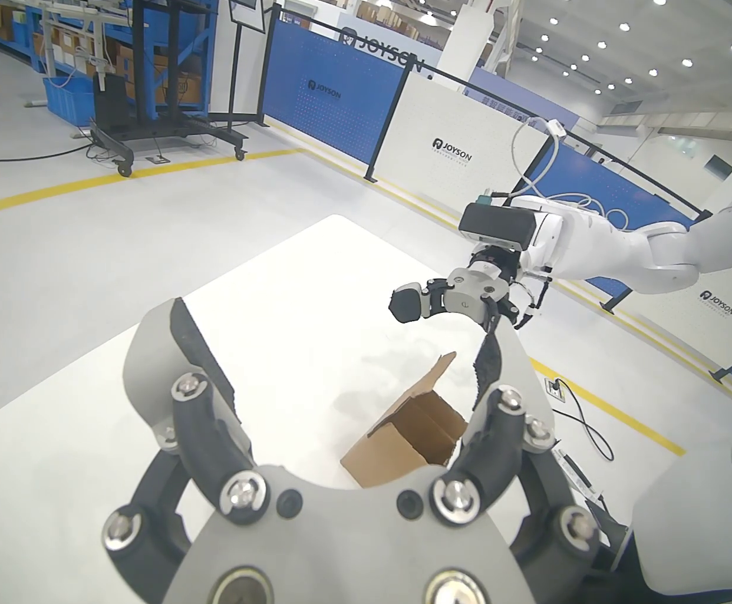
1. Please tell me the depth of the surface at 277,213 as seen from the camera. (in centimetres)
193 centimeters
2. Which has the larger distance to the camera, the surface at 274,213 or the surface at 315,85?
the surface at 315,85
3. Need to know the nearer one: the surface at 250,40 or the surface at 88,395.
the surface at 88,395
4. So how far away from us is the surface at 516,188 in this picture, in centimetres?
271 centimeters
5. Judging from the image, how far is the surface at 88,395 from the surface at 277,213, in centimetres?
185 centimeters
